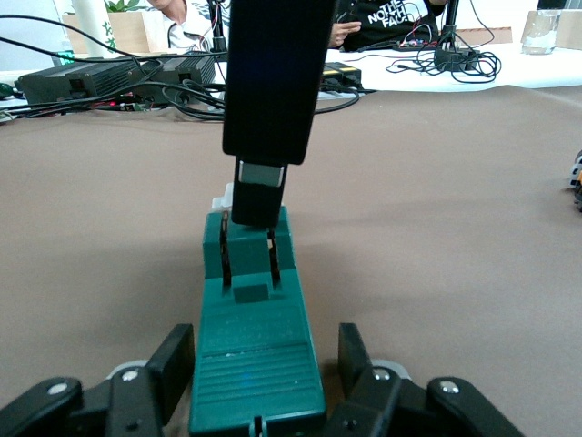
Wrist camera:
Query: Which of these is closer to the viewer: the green load switch or the point at (352, 200)? Write 'none' for anything that's not in the picture.
Result: the green load switch
